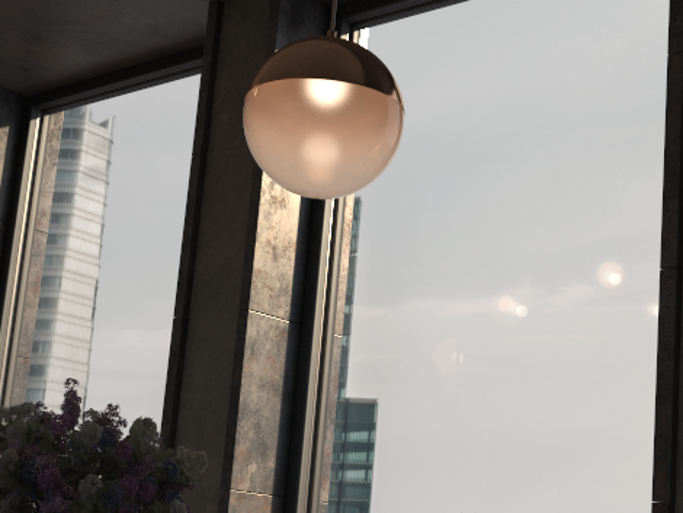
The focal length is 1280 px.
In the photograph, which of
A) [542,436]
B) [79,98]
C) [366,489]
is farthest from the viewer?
[79,98]

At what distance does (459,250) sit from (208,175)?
1.04m

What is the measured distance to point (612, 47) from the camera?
3948 mm

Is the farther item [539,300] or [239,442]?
[239,442]

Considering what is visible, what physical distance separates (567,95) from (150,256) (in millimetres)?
1974

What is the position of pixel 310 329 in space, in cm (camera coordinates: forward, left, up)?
(447, 11, -25)

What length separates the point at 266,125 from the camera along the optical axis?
1.84 meters

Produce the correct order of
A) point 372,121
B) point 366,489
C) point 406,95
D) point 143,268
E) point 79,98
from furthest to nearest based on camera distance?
point 79,98 > point 143,268 > point 406,95 > point 366,489 > point 372,121

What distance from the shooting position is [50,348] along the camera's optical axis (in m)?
5.54

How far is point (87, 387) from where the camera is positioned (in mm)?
5298

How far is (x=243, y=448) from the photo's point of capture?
424 centimetres

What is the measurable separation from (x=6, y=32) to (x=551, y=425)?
2893mm

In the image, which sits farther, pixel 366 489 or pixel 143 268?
pixel 143 268

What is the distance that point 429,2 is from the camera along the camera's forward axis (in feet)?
14.8

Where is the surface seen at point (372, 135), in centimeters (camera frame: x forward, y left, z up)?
(183, -5, 17)

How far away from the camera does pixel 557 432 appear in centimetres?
375

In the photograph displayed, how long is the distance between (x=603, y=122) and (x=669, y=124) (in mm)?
511

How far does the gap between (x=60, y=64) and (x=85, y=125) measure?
0.29m

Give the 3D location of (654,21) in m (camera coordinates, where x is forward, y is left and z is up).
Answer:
(3.87, -0.95, 0.71)

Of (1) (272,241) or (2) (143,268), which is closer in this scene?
(1) (272,241)

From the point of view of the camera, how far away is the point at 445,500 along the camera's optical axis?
396 cm

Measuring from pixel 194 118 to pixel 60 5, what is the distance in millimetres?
671

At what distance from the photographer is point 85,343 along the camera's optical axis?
17.6 ft
